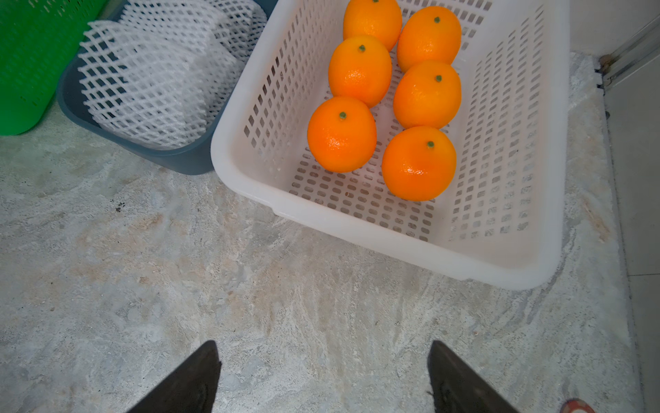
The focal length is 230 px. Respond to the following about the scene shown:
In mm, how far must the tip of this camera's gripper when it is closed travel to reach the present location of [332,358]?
165

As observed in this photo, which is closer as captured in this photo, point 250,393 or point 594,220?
point 250,393

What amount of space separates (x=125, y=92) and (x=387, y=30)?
0.964 ft

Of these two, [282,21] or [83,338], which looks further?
[83,338]

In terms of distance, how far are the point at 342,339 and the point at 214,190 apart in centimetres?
21.4

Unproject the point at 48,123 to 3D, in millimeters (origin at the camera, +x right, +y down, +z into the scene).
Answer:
(-339, -112, 291)

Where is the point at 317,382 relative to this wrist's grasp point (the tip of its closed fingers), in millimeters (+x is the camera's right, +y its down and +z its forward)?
(-3, 101, 136)

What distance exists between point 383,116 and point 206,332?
31.5 centimetres

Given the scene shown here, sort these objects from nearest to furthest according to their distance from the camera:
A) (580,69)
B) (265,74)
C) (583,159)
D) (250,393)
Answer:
(265,74) → (250,393) → (583,159) → (580,69)

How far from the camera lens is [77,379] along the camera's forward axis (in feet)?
0.73

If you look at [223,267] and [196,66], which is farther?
[223,267]

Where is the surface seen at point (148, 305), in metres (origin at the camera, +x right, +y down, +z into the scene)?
(-0.179, 0.084, 0.242)

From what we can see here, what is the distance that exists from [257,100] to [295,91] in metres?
0.07

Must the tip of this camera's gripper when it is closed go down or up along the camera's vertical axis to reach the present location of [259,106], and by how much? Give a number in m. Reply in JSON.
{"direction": "up", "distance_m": 0.141}

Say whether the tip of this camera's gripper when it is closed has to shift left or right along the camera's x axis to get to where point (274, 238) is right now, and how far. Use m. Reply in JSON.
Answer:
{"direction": "left", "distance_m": 0.052}

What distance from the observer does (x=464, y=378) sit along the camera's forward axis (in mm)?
72

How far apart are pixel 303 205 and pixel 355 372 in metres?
0.17

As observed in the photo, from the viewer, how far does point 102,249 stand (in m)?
0.26

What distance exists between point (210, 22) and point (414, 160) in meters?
0.23

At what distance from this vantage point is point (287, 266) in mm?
259

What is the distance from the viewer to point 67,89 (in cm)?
22.9

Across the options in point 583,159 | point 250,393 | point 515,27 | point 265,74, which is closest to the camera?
point 265,74

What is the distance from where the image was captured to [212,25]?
219 mm

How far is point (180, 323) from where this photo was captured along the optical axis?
0.786 feet

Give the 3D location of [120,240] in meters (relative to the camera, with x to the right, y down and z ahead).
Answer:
(-0.222, 0.022, 0.258)

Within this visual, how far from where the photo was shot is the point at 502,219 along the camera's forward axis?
20.8cm

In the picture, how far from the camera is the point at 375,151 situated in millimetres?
292
